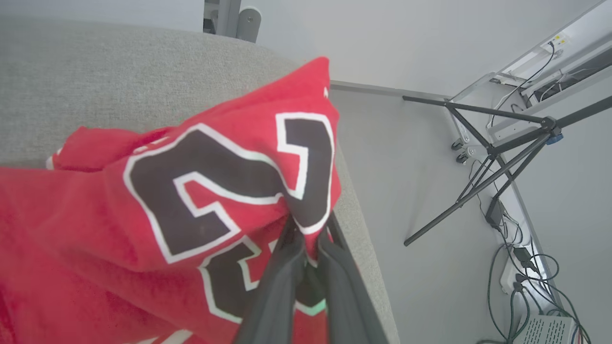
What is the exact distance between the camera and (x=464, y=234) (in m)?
1.130

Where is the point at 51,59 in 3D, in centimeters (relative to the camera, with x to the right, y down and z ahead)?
(-22.8, -10.2, 20.2)

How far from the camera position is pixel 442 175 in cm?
113.5

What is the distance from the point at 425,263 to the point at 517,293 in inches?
28.41

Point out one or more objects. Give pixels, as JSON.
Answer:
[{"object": "garment", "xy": [144, 215]}]

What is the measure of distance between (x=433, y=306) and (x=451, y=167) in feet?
2.157

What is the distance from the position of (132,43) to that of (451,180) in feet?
4.321

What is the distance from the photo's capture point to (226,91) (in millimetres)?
266

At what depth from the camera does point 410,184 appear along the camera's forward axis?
1.003m

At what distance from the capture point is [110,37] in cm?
23.5

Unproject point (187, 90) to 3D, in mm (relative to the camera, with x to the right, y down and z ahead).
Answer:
(-121, -86, 245)

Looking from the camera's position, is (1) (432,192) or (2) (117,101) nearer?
(2) (117,101)

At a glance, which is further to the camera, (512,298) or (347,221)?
(512,298)

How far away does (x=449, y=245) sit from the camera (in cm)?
104.9

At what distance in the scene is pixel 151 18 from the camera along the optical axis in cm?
36.7

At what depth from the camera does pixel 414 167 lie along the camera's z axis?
3.411 ft

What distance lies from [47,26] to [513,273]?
1.810 meters

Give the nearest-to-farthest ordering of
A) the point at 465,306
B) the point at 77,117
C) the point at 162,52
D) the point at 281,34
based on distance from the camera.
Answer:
the point at 77,117, the point at 162,52, the point at 281,34, the point at 465,306
